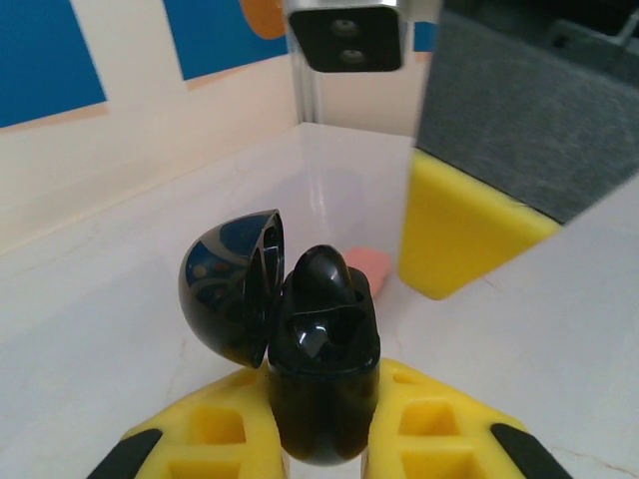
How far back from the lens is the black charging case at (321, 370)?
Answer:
6.3 centimetres
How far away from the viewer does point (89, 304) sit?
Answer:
36.5 centimetres
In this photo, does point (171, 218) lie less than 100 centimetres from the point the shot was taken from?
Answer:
Yes
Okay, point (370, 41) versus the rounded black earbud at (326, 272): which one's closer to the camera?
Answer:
The rounded black earbud at (326, 272)
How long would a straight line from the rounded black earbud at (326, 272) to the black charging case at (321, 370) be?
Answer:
2.7 centimetres
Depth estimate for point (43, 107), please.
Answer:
47.8 centimetres
